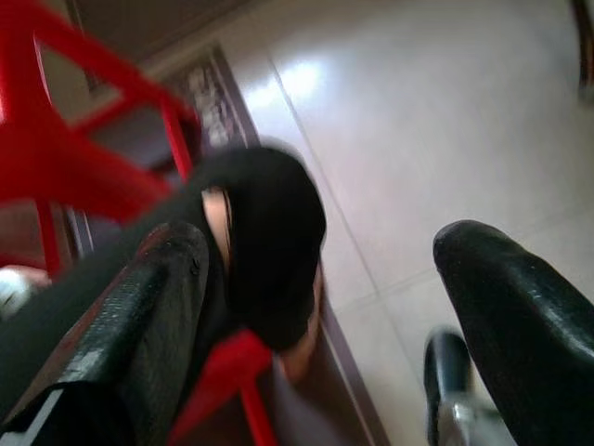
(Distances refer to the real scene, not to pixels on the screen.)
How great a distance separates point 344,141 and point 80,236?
2.032 ft

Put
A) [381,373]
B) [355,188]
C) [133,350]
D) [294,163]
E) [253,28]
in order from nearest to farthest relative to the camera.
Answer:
[133,350] < [294,163] < [381,373] < [355,188] < [253,28]

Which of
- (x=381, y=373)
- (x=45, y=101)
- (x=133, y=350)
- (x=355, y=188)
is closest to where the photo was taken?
(x=133, y=350)

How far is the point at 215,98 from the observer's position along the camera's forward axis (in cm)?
86.3

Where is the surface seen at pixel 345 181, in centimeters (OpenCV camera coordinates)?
(9.6, -7.3, 74.5)

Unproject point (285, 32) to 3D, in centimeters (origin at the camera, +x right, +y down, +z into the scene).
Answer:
(-2.7, -42.9, 87.0)

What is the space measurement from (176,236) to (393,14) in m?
0.917

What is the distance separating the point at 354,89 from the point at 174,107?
0.379m

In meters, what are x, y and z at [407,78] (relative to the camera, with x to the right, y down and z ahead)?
(0.231, -0.293, 0.786)

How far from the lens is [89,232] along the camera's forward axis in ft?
2.767

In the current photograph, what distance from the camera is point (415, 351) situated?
0.637 meters

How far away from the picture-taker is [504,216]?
666 mm

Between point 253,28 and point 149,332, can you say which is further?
point 253,28

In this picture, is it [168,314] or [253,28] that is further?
[253,28]

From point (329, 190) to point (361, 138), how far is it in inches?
4.88

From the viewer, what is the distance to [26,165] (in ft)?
1.303

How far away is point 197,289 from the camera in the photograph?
0.089 meters

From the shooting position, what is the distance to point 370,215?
2.352 ft

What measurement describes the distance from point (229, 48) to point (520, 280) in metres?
0.941

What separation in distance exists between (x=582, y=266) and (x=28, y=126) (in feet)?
2.638

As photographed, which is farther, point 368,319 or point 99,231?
point 99,231

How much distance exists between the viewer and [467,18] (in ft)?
2.718

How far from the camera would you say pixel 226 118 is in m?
0.843
